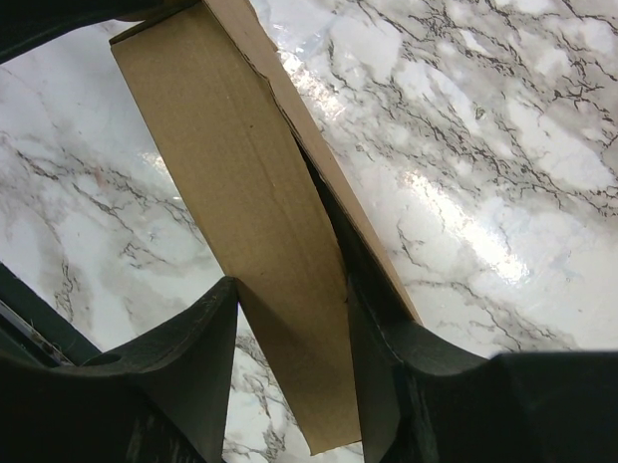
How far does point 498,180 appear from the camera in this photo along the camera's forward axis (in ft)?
0.740

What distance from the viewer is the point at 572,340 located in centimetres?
23.7

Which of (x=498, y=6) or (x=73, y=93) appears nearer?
(x=498, y=6)

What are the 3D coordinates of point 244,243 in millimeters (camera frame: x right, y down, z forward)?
(-24, 4, 146)

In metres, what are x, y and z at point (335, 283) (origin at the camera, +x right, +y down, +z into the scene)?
(0.010, 0.019, 0.147)

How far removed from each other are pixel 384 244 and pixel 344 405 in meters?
0.106

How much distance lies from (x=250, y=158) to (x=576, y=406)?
0.410ft

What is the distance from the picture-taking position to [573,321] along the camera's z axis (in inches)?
9.26

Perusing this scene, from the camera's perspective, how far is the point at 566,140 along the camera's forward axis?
0.219 metres

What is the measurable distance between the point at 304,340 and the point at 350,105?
0.456ft

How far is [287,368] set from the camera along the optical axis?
15.3 cm

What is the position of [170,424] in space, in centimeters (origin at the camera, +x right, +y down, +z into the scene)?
(-2.6, 3.6, 7.2)

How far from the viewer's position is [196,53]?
0.443ft

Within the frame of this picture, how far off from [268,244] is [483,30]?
0.174 m

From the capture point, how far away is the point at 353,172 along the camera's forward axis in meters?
0.231

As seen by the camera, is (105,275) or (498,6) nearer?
(498,6)

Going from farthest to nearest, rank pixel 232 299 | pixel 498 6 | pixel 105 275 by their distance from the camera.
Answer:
1. pixel 105 275
2. pixel 498 6
3. pixel 232 299

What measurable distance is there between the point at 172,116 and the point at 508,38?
187 millimetres

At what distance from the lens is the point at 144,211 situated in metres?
0.244

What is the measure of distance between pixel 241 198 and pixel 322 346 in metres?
0.064

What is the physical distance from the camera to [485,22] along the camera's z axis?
0.213m

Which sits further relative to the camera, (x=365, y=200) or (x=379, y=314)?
(x=365, y=200)

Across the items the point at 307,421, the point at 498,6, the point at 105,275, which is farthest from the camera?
the point at 105,275
